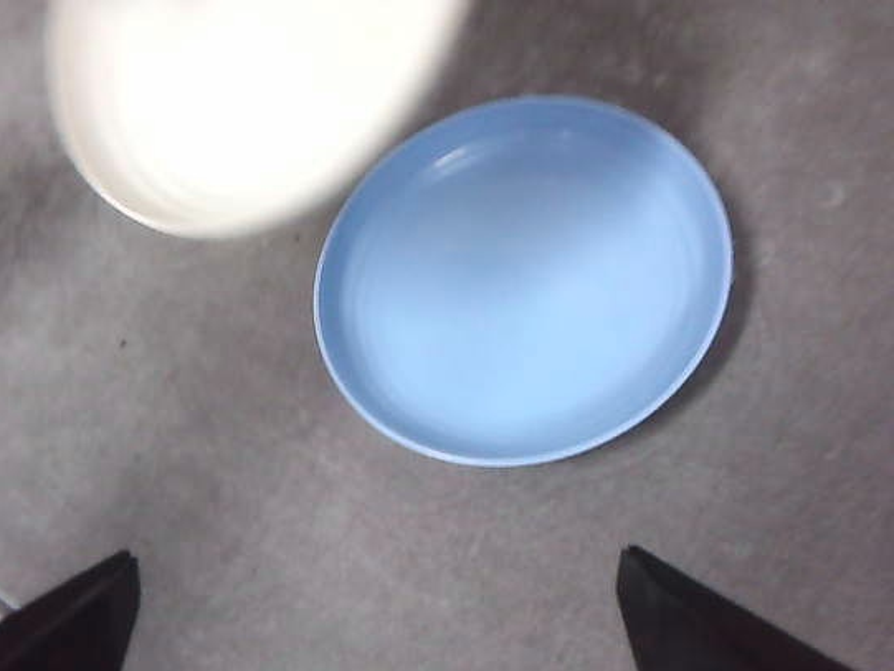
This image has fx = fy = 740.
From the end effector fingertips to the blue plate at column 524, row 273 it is 28.5 centimeters.
